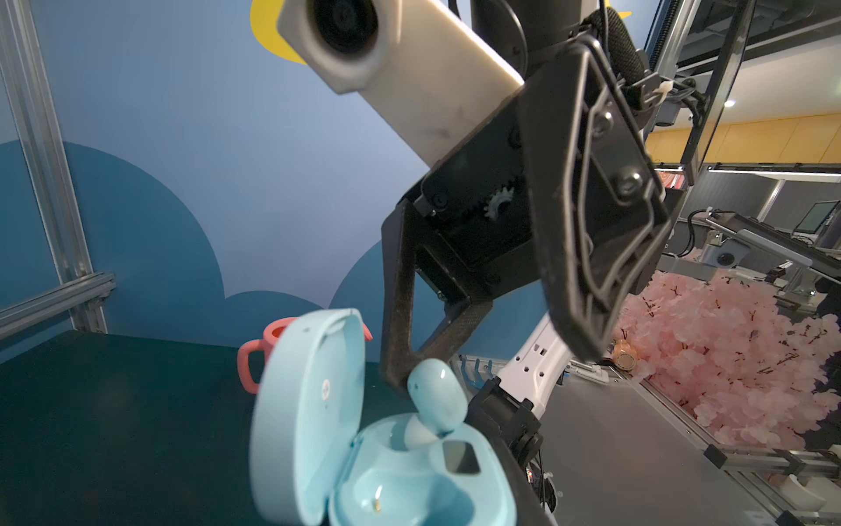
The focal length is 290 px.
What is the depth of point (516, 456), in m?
0.35
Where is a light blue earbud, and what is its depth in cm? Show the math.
Position in the image: (439, 398)
Edge pixels: (415, 407), (460, 384)
Apparent size = √((460 − 415)² + (407 − 384)²) = 51 px
Real size ≈ 1.5 cm
Depth = focal length × real size / apparent size = 290 × 1.5 / 51 = 8.5 cm
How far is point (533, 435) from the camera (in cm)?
35.3
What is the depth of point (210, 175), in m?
0.50
